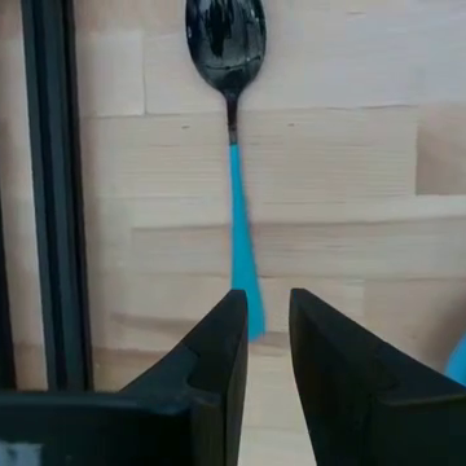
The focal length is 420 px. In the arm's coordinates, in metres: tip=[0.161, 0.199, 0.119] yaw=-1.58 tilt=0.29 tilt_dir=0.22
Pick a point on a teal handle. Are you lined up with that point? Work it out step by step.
Teal handle: at (245, 277)
Spot straight below the gripper: (259, 255)
Gap right in the picture ≈ -0.008 m
Gap up in the picture ≈ -0.013 m
Picture right, in the arm's axes = (cos(yaw), sin(yaw)) = (cos(-1.58), sin(-1.58)) = (-0.009, -1.000)
Picture up, in the arm's axes = (-sin(yaw), cos(yaw)) = (1.000, -0.009)
Move = gap right × picture right + gap up × picture up = -0.008 × (-0.009, -1.000) + (-0.013) × (1.000, -0.009) = (-0.013, 0.008) m
Target = tip + move = (0.161, 0.199) + (-0.013, 0.008) = (0.148, 0.207) m
Distance to move = √((-0.013)² + 0.008²) = 0.015 m
Lined up (within 0.02 m)? 0.015 < 0.02, so yes
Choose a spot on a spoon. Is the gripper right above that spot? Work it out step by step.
Spoon: at (225, 21)
Spot straight below the gripper: (259, 255)
Gap right in the picture ≈ -0.017 m
Gap up in the picture ≈ 0.122 m
Picture right, in the arm's axes = (cos(yaw), sin(yaw)) = (cos(-1.58), sin(-1.58)) = (-0.009, -1.000)
Picture up, in the arm's axes = (-sin(yaw), cos(yaw)) = (1.000, -0.009)
Move = gap right × picture right + gap up × picture up = -0.017 × (-0.009, -1.000) + 0.122 × (1.000, -0.009) = (0.122, 0.016) m
Target = tip + move = (0.161, 0.199) + (0.122, 0.016) = (0.283, 0.215) m
Distance to move = √(0.122² + 0.016²) = 0.123 m
Lined up (within 0.02 m)? 0.123 ≥ 0.02, so no
